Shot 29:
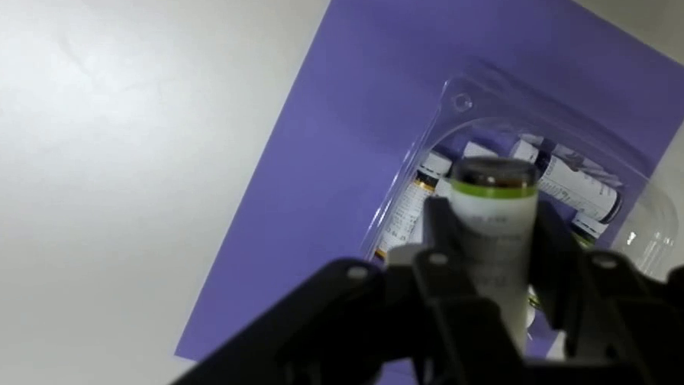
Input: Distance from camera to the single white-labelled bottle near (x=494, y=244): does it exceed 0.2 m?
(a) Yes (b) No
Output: b
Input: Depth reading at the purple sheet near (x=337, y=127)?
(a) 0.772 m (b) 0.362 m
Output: b
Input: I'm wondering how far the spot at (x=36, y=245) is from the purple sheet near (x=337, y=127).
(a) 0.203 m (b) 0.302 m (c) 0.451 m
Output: a
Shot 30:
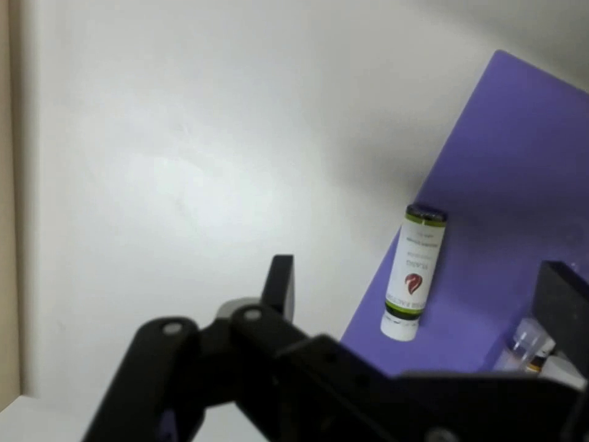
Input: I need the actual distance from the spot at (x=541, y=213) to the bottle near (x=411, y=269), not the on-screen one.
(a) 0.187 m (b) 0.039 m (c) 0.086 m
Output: c
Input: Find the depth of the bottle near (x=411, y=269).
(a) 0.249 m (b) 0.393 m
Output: a
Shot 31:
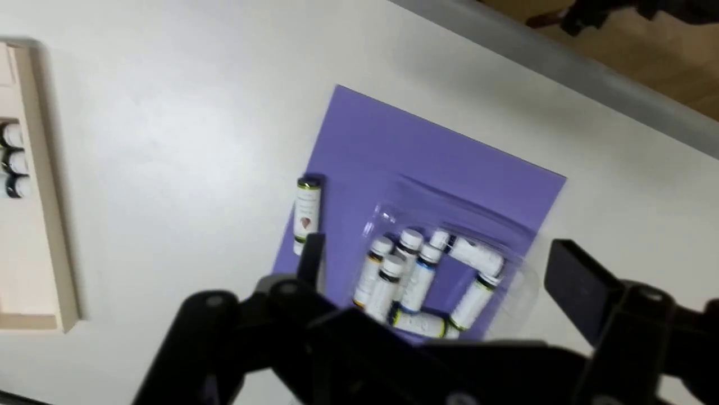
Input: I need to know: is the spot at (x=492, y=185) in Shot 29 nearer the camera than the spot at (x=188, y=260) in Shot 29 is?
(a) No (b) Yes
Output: b
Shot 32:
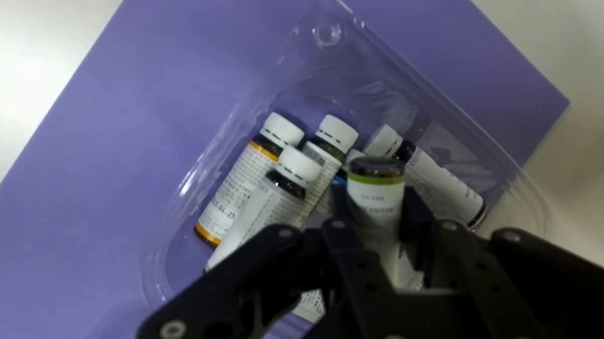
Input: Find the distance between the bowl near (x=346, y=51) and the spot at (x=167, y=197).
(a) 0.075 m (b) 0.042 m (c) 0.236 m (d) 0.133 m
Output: d
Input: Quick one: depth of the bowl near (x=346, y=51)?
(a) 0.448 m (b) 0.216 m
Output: b
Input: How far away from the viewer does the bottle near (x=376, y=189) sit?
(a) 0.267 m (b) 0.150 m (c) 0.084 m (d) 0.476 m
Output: b
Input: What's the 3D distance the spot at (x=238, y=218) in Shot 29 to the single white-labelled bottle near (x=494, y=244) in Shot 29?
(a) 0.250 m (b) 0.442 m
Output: a
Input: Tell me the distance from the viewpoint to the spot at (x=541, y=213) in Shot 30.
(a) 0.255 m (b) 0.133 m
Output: a
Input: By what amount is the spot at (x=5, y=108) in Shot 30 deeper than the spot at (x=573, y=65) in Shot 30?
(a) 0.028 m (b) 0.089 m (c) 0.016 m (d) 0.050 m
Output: d
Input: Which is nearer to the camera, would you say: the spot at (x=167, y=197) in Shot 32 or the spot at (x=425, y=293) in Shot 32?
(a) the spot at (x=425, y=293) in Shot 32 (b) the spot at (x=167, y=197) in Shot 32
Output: a
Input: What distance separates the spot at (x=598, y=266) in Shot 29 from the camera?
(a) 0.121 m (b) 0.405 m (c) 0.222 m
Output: a
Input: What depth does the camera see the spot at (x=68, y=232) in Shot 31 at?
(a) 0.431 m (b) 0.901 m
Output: a
